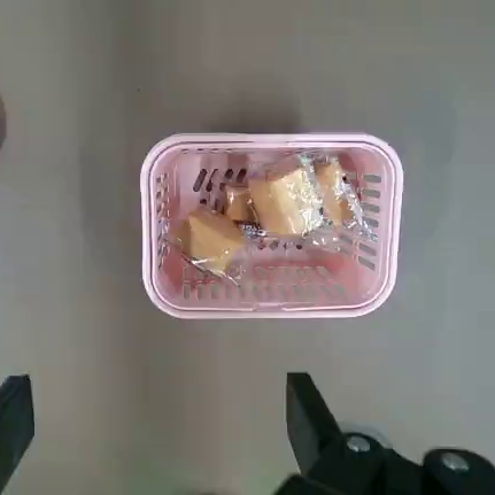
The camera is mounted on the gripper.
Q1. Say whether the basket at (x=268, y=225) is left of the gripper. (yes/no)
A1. No

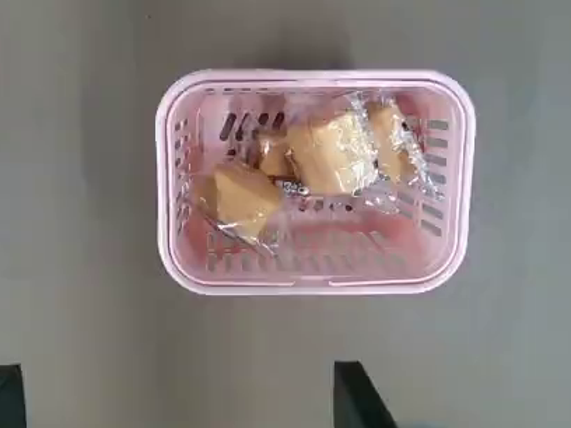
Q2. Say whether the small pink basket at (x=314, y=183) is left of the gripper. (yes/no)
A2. No

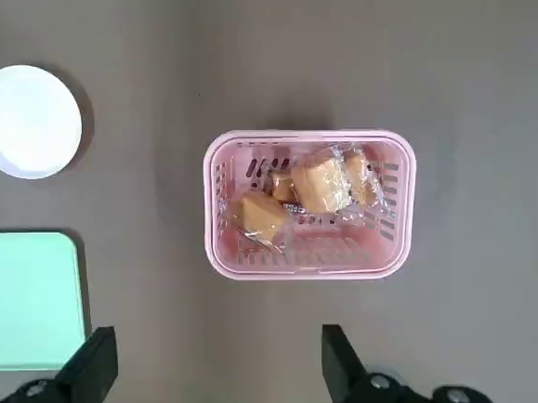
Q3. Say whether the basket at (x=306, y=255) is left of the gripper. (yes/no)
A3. No

